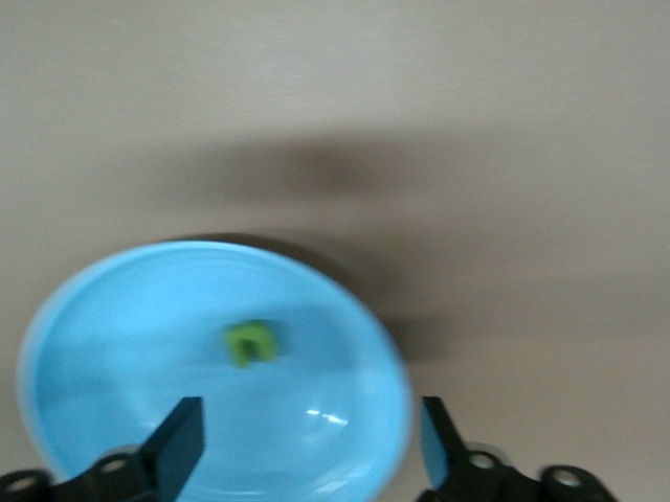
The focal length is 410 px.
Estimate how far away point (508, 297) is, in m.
0.218
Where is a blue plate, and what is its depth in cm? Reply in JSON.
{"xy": [126, 345], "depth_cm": 21.7}
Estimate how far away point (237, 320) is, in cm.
21.6
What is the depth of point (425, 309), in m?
0.220
